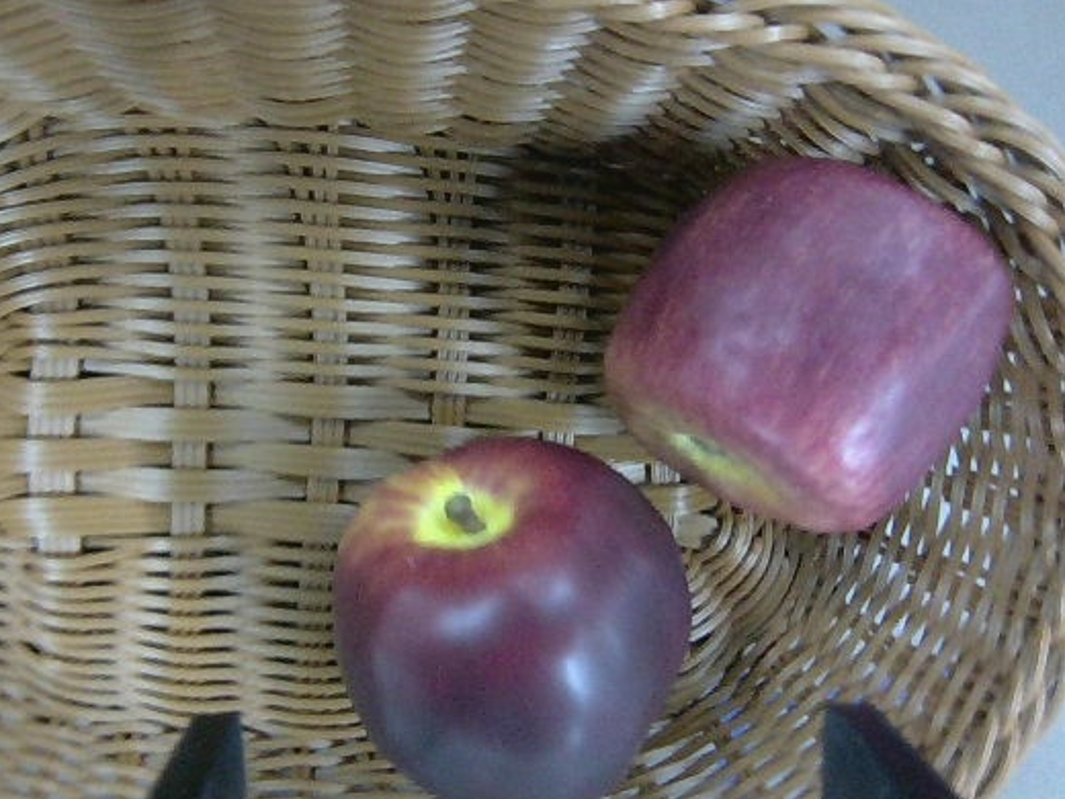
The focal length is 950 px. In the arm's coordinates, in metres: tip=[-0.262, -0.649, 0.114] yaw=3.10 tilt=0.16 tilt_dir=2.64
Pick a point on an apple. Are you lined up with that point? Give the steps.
Apple: pixel (515, 593)
Where the gripper would land: (502, 672)
Gap right in the picture ≈ 0.003 m
Gap up in the picture ≈ 0.014 m
Picture right, in the arm's axes = (cos(yaw), sin(yaw)) = (cos(3.10), sin(3.10)) = (-0.999, 0.042)
Picture up, in the arm's axes = (-sin(yaw), cos(yaw)) = (-0.042, -0.999)
Move = gap right × picture right + gap up × picture up = 0.003 × (-0.999, 0.042) + 0.014 × (-0.042, -0.999) = (-0.004, -0.014) m
New position = tip + move = (-0.262, -0.649) + (-0.004, -0.014) = (-0.266, -0.663) m
Distance to move = √((-0.004)² + (-0.014)²) = 0.015 m
Lined up (within 0.02 m)? 0.015 < 0.02, so yes
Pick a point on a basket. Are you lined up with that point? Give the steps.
Basket: pixel (214, 207)
Where the gripper would land: (502, 672)
Gap right in the picture ≈ -0.055 m
Gap up in the picture ≈ 0.090 m
Picture right, in the arm's axes = (cos(yaw), sin(yaw)) = (cos(3.10), sin(3.10)) = (-0.999, 0.042)
Picture up, in the arm's axes = (-sin(yaw), cos(yaw)) = (-0.042, -0.999)
Move = gap right × picture right + gap up × picture up = -0.055 × (-0.999, 0.042) + 0.090 × (-0.042, -0.999) = (0.051, -0.092) m
New position = tip + move = (-0.262, -0.649) + (0.051, -0.092) = (-0.211, -0.741) m
Distance to move = √(0.051² + (-0.092)²) = 0.105 m
Lined up (within 0.02 m)? 0.105 ≥ 0.02, so no
